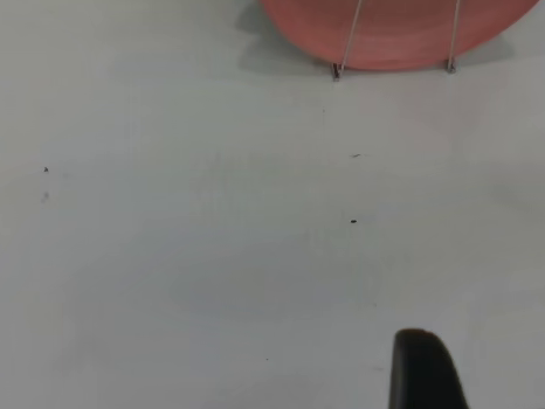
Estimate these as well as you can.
Depth reading at the point at 478,286? Measure in cm. Round it.
45 centimeters from the camera.
Which sits closer to the camera, the point at 542,105 or the point at 511,386, in this frame?
That would be the point at 511,386.
Is the distance from the camera to the point at 255,362 smaller than the distance from the camera to the point at 516,78?
yes
Could you work out the distance between the point at 478,286 and the point at 542,105? Measure in cm. Round it.
Around 15 centimeters, point to point.
Estimate the distance between the camera and the point at 156,228. Measure in cm. Round it.
Maybe 48 centimeters.
What depth would a depth sensor at the camera report for the point at 342,226? Measure in cm. Round it.
Roughly 48 centimeters.
Based on this photo, what's the distance between the point at 342,226 and the point at 156,228? Measure in cm. Round it.
Looks like 12 centimeters.
